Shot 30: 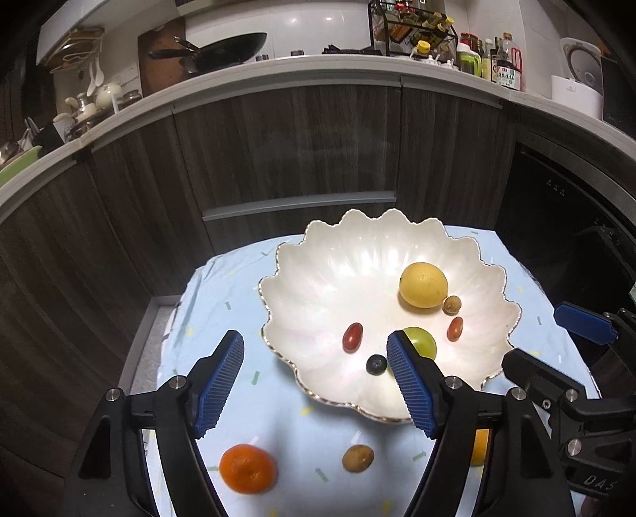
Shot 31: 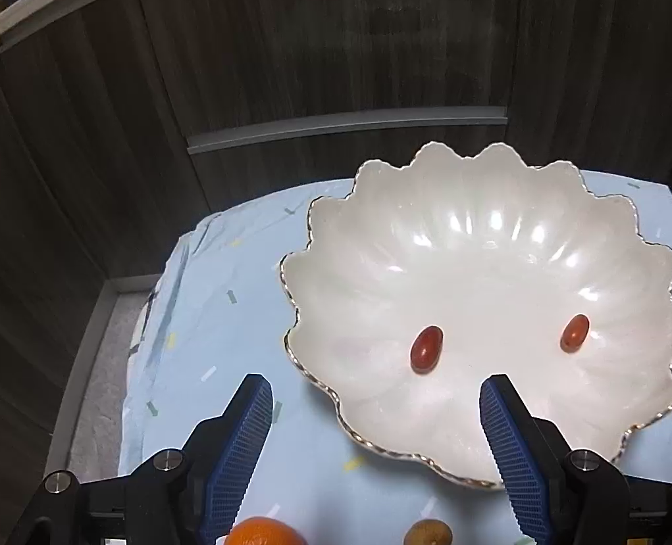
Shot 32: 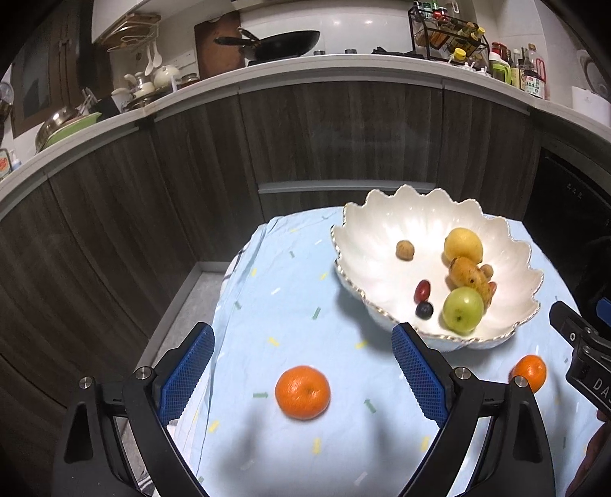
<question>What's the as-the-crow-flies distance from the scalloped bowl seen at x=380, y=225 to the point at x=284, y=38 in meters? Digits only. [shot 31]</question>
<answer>0.409</answer>
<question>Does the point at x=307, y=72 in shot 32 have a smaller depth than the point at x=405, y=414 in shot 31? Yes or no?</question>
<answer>No</answer>
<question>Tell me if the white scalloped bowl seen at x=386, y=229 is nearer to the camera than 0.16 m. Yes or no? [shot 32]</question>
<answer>No</answer>
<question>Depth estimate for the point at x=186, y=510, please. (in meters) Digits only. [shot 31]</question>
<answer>0.065</answer>
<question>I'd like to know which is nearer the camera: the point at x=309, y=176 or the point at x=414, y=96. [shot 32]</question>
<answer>point at x=414, y=96</answer>
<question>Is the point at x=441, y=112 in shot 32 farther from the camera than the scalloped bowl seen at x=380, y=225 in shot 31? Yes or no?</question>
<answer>Yes</answer>
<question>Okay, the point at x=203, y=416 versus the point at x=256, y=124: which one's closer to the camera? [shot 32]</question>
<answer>point at x=203, y=416</answer>
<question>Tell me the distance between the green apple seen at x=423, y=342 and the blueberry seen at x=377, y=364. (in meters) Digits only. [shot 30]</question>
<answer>0.052</answer>
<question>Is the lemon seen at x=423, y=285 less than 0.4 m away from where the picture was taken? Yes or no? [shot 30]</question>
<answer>Yes</answer>
